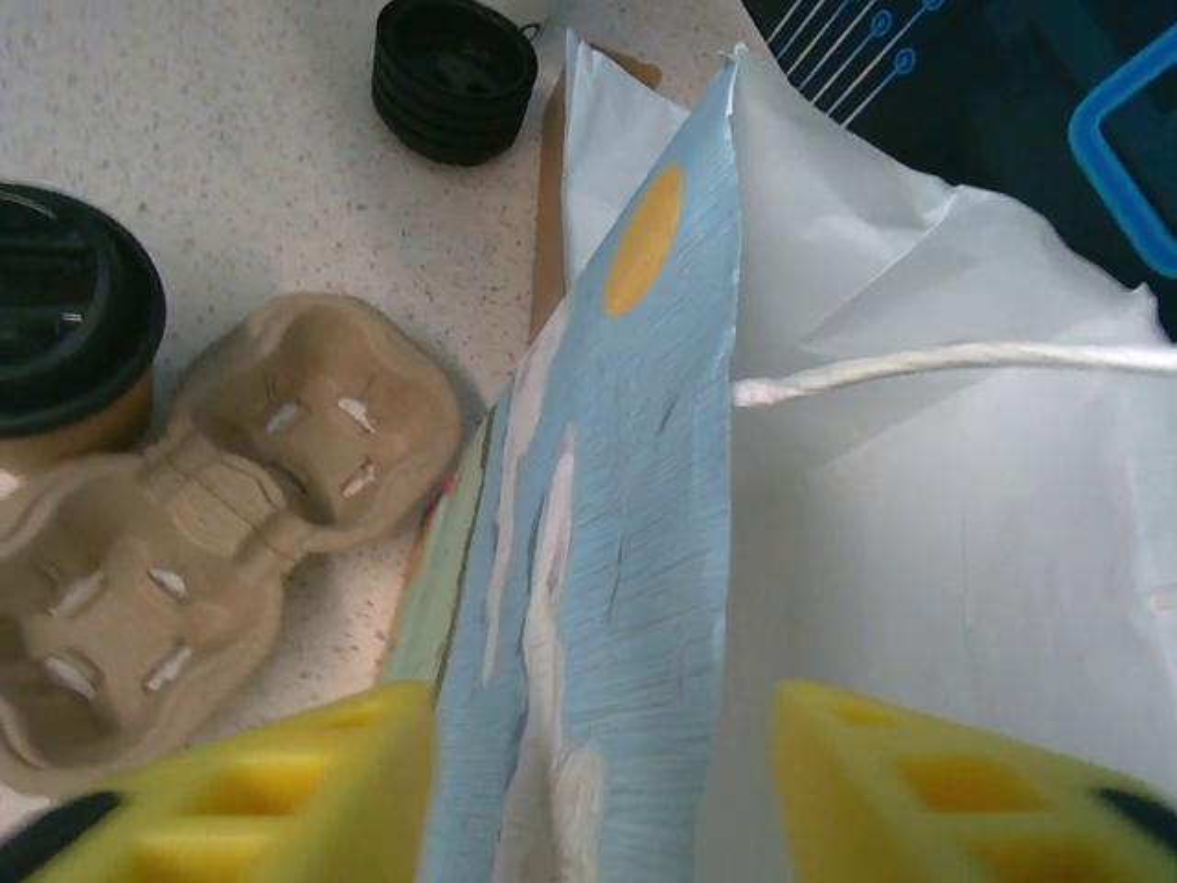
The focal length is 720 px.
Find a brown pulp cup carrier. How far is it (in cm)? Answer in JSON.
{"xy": [313, 427], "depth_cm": 34.1}
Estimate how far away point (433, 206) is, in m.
0.418
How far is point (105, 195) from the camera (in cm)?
34.4
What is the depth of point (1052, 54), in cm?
45.8
